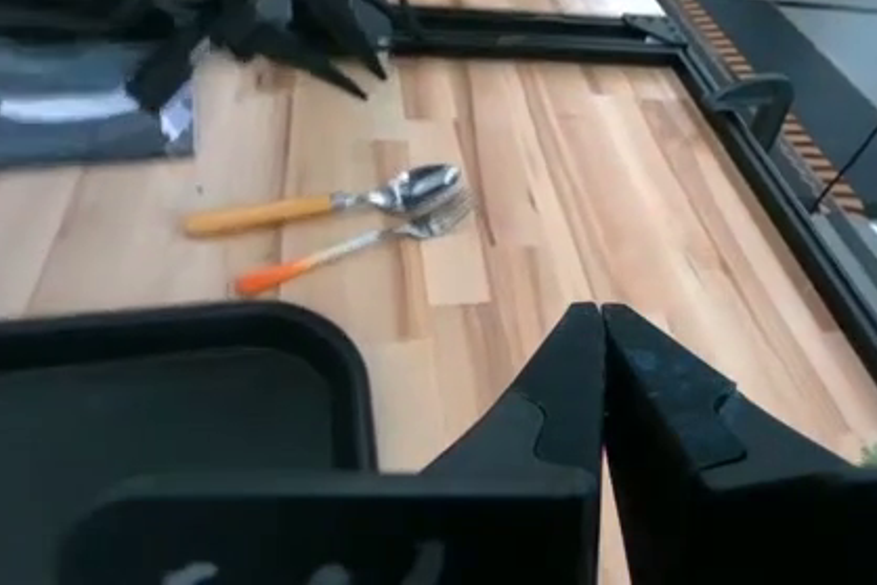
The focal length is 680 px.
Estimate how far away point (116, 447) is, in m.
0.34
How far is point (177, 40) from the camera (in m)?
0.35
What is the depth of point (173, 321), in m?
0.38
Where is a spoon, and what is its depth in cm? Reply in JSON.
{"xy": [422, 185], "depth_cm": 50.2}
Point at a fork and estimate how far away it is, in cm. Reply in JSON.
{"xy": [431, 225], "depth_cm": 49.4}
